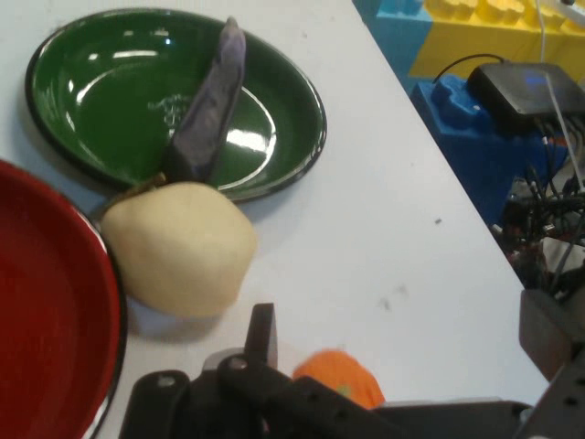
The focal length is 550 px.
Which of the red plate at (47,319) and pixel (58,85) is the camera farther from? pixel (58,85)
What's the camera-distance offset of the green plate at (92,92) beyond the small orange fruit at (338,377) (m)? 0.151
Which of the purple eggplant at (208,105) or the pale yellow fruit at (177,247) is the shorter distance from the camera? pale yellow fruit
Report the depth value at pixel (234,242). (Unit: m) 0.310
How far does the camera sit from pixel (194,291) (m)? 0.303
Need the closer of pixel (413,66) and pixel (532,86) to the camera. pixel (532,86)
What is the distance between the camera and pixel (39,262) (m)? 0.320
